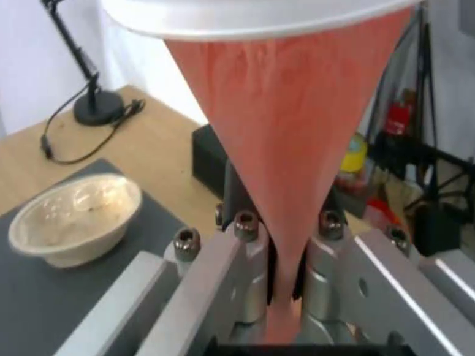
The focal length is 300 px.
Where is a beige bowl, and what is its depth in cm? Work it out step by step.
Location: (68, 226)
Opposite edges: (61, 184), (93, 259)
Span in the image = sqrt((93 - 61)^2 + (259 - 184)^2) = 82 px
True span ≈ 14.2 cm
Distance from the camera = focal length * true span / span in the image = 300 * 14.2 / 82 = 52.0 cm
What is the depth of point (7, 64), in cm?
103.6
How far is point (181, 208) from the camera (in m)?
0.668
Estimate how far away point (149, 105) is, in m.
0.977
